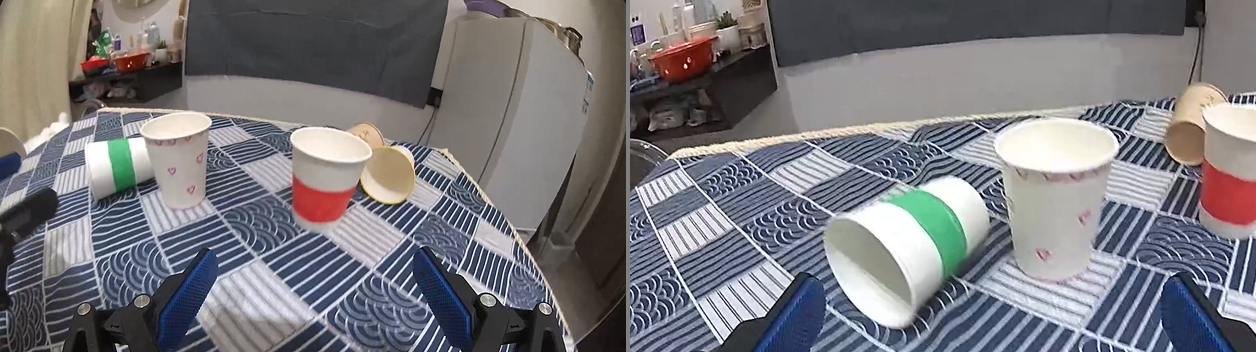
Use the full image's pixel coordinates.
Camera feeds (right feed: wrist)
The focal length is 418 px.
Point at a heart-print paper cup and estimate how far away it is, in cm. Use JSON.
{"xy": [1057, 196], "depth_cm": 22.8}
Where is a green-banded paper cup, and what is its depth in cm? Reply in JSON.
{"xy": [907, 244], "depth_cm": 21.2}
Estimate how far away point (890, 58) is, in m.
1.05
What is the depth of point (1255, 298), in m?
0.23
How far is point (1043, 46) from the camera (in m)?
1.07
